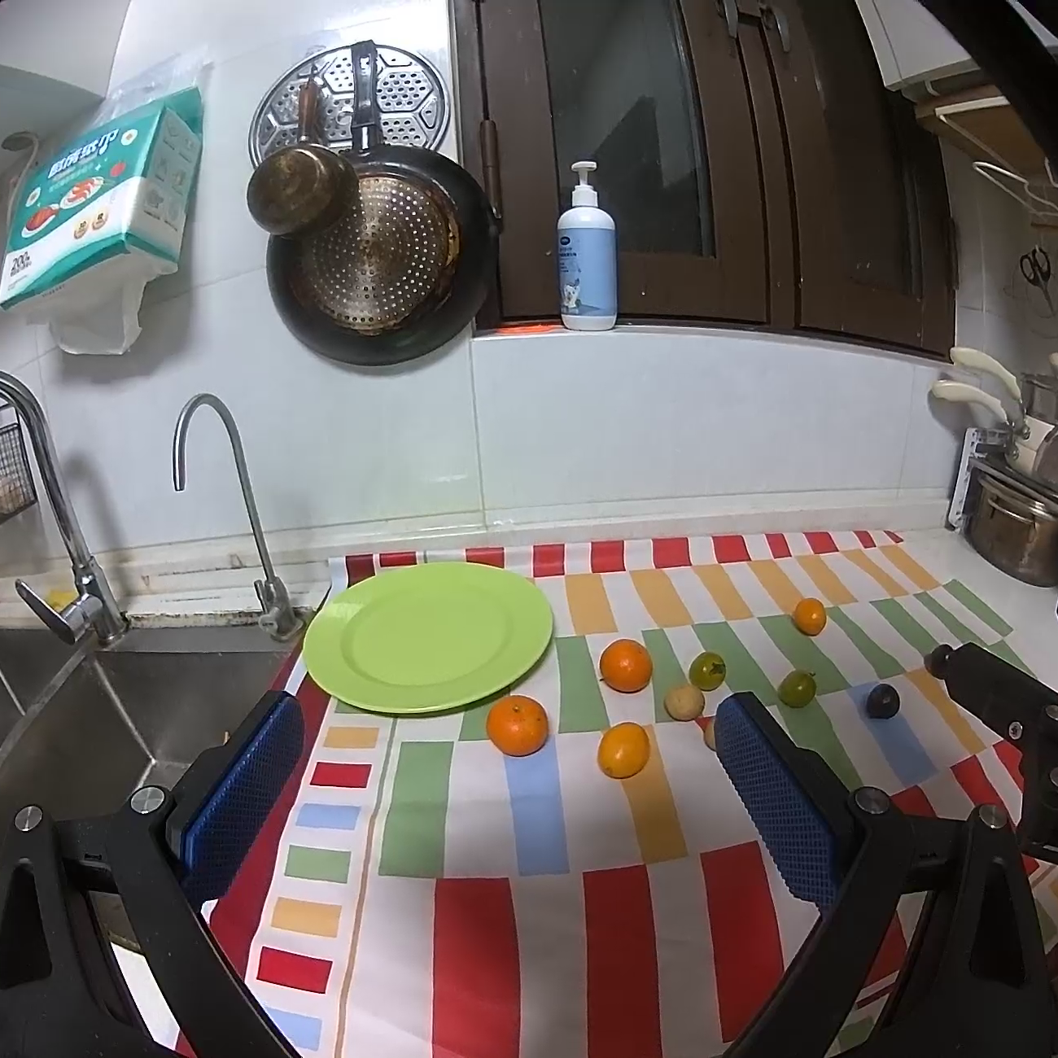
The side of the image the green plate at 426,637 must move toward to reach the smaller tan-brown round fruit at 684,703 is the right.
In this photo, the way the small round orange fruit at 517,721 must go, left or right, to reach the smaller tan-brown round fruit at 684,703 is right.
